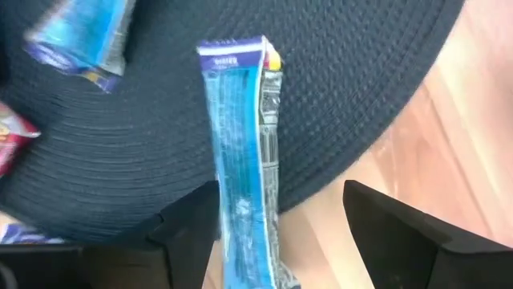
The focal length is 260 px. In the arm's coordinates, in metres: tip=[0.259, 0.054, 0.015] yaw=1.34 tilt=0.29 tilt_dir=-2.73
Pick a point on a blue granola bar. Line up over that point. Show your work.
Blue granola bar: pixel (239, 164)
Where the gripper would land: (286, 174)
Gap right in the picture ≈ -0.020 m
Gap up in the picture ≈ 0.010 m
Picture right, in the arm's axes = (cos(yaw), sin(yaw)) = (cos(1.34), sin(1.34)) = (0.229, 0.973)
Picture up, in the arm's axes = (-sin(yaw), cos(yaw)) = (-0.973, 0.229)
Move = gap right * picture right + gap up * picture up = -0.020 * (0.229, 0.973) + 0.010 * (-0.973, 0.229) = (-0.014, -0.017) m
New position = tip + move = (0.259, 0.054) + (-0.014, -0.017) = (0.245, 0.037) m
Length of the move = sqrt((-0.014)^2 + (-0.017)^2) = 0.022 m
Already lined up (within 0.02 m)? 0.022 >= 0.02, so no
